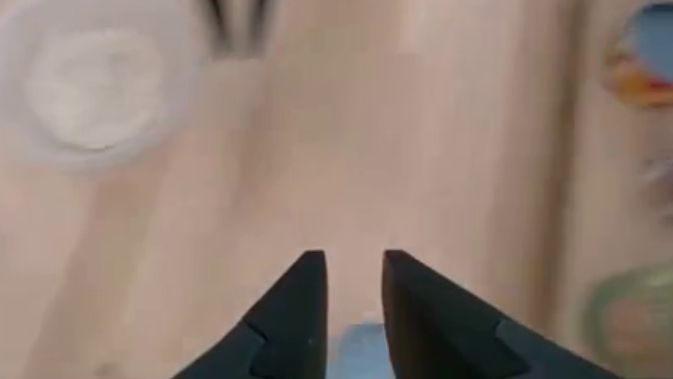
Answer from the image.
What is the depth value of pixel (x=75, y=308) (metres)? Tell me briefly.
The distance from the camera to pixel (x=75, y=308) is 0.352 m.

From where this photo was taken, how far away is pixel (x=289, y=126) (metres)? Tell me briefly.
The distance from the camera to pixel (x=289, y=126) is 0.399 m.

So how far is pixel (x=526, y=65) from pixel (x=221, y=205) (metres)? Tell me briefly.
Measured in 3D, the distance from pixel (x=526, y=65) to pixel (x=221, y=205) is 0.263 m.

